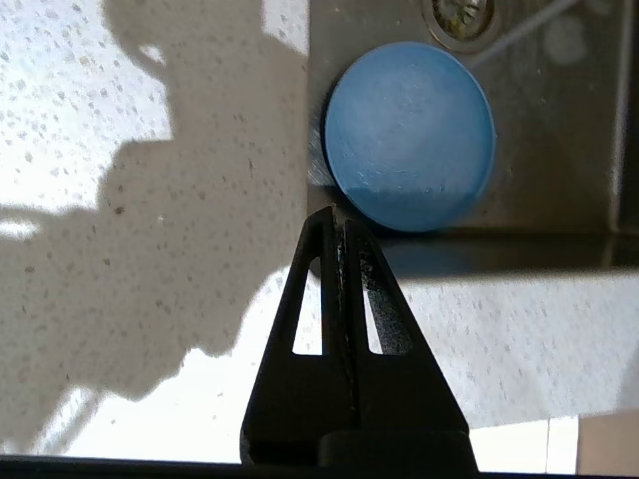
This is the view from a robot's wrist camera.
How far does the camera sit from the light-blue plate at pixel 409,134?
(A) 47.9 cm
(B) 85.5 cm
(A)
What's the distance to point 399,116 from the camera position?
(A) 47.5 cm
(B) 69.3 cm
(C) 32.5 cm
(D) 22.3 cm
(A)
does the camera sit more than 10 cm from point 94,320
(A) Yes
(B) No
(A)
What's the depth of point 18,263 in this frame?
(A) 31.5 cm
(B) 19.1 cm
(B)
is point 486,384 further away than 55 cm from cam
(A) No
(B) Yes
(A)
how far away is point 188,416 from the camera in this shot
(A) 5.4 cm
(B) 10.9 cm
(C) 22.0 cm
(C)
